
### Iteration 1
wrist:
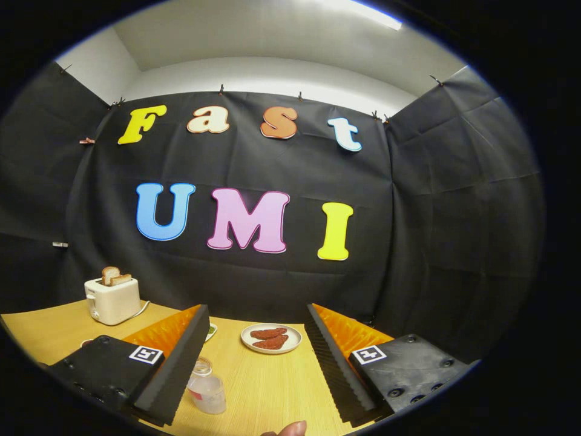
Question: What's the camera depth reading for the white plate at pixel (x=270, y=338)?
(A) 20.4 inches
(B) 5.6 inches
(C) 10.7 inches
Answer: (A) 20.4 inches

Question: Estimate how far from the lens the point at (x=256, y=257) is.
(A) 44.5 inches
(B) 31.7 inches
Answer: (B) 31.7 inches

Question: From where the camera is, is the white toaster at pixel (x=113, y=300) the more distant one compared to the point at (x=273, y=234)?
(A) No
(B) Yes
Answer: (A) No


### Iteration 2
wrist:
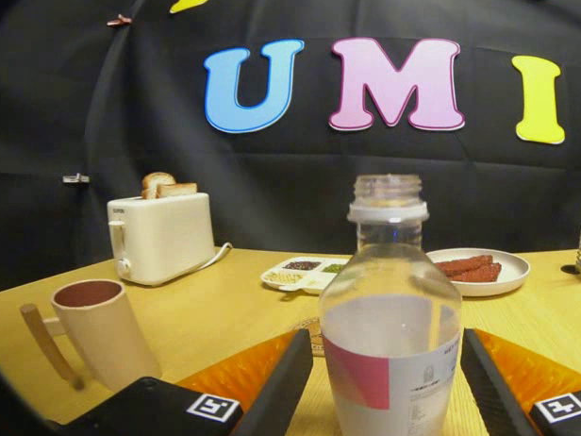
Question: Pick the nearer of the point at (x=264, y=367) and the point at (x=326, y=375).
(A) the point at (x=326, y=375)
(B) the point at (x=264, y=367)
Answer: (B) the point at (x=264, y=367)

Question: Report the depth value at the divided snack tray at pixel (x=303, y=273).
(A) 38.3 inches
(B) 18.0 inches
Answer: (B) 18.0 inches

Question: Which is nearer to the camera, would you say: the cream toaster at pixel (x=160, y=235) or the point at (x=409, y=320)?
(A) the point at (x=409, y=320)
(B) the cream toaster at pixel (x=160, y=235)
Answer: (A) the point at (x=409, y=320)

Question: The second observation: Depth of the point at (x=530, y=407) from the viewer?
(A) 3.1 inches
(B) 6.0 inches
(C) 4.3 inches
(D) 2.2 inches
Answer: (D) 2.2 inches

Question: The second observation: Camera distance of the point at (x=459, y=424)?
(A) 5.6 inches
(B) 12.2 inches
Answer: (A) 5.6 inches


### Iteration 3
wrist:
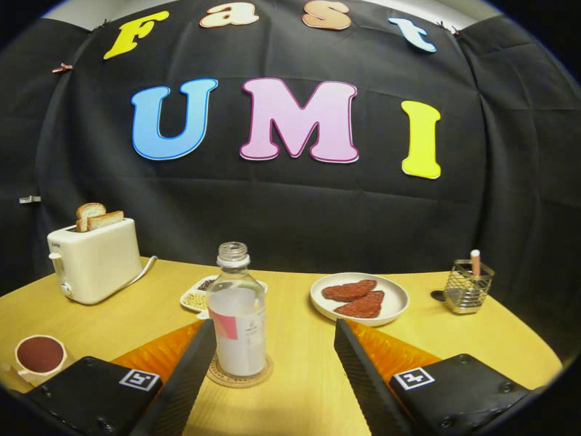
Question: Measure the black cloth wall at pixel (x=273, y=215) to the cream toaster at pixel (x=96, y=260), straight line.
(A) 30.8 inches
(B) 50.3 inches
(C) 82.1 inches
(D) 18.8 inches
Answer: (D) 18.8 inches

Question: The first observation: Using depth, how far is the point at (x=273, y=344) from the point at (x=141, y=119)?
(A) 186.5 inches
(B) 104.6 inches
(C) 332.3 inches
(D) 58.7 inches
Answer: (D) 58.7 inches

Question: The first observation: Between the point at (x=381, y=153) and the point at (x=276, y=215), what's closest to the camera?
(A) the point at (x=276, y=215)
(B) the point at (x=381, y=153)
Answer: (A) the point at (x=276, y=215)

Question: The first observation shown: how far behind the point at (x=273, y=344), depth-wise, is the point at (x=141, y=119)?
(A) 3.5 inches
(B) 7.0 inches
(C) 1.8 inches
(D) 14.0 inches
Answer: (D) 14.0 inches

